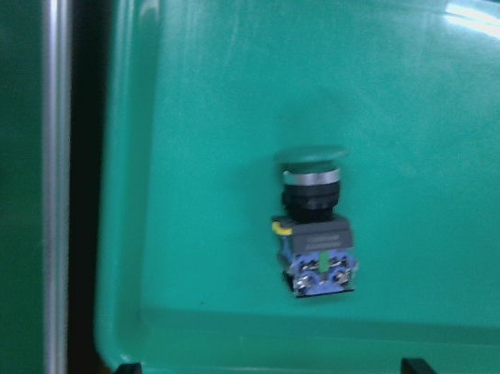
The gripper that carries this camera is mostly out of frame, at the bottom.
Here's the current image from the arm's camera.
| left-right and up-down from the tool axis to the green tray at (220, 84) (centimeters; use signs: + is right and up) | -2.1, 12.2 |
| remaining stroke from the fingertips to the green tray (centimeters) | 8.1 |
